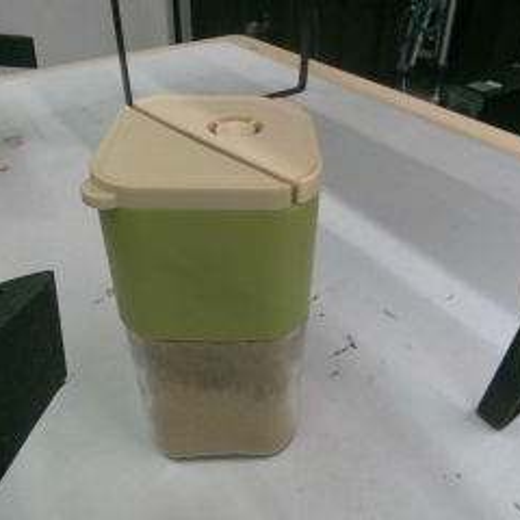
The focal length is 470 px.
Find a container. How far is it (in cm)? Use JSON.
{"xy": [200, 189], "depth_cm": 11.1}
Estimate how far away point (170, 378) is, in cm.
15.4
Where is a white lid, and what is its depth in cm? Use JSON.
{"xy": [193, 152], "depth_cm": 12.4}
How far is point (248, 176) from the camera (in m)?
0.115
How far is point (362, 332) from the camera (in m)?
0.240
